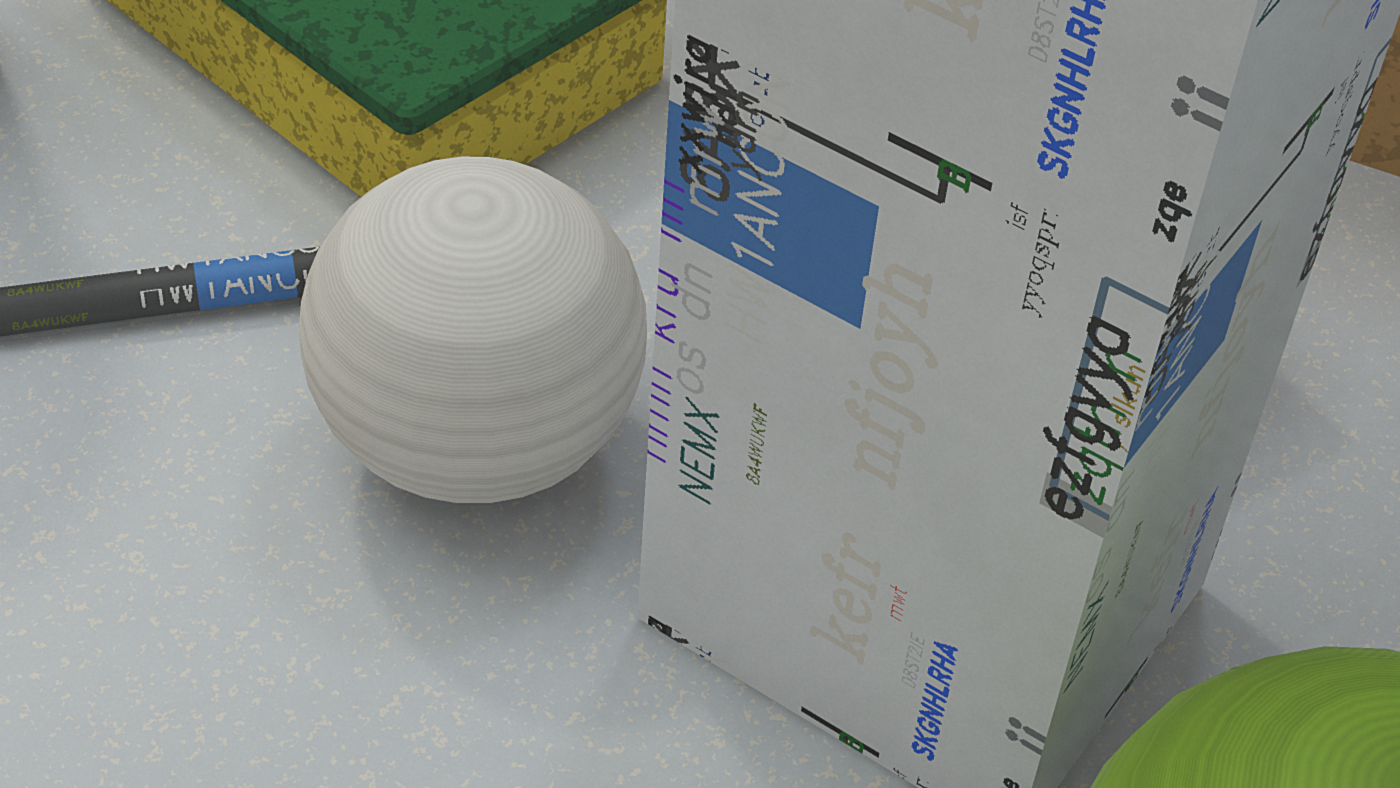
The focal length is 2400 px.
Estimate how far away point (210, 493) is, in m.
0.404
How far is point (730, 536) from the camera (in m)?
0.360
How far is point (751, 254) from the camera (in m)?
0.318
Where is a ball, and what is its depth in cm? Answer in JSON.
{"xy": [473, 330], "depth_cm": 36.5}
